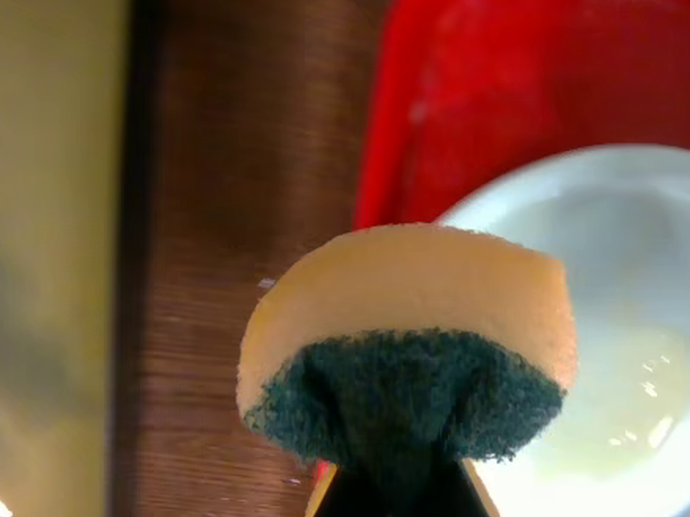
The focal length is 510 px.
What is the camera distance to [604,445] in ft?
0.62

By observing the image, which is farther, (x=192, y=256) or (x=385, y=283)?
(x=192, y=256)

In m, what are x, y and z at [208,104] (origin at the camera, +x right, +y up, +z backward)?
(-0.042, 0.049, -0.168)

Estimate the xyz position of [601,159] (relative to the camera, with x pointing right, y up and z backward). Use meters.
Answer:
(0.087, 0.034, -0.164)

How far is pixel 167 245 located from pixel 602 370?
163 mm

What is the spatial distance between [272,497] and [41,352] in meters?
0.10

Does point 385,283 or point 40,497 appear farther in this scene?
point 40,497

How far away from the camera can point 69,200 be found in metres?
0.17

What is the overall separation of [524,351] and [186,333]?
140mm

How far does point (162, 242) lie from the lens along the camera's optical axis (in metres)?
0.18

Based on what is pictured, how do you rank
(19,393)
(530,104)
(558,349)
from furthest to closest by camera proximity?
1. (19,393)
2. (530,104)
3. (558,349)

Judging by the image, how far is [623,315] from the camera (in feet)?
0.58

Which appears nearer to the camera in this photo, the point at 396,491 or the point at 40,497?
the point at 396,491

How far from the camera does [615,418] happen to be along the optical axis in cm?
18.7

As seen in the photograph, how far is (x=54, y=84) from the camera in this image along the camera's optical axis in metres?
0.17

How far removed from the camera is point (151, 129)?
0.556 feet

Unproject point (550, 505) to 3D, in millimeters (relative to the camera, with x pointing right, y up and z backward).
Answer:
(82, -99, -193)

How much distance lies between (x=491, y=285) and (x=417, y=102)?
0.11 m

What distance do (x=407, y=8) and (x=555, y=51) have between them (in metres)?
0.05

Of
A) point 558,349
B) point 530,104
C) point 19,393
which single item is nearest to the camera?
point 558,349

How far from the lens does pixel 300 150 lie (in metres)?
0.17

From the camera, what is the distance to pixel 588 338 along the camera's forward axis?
18.0cm

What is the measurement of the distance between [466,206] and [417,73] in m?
0.05
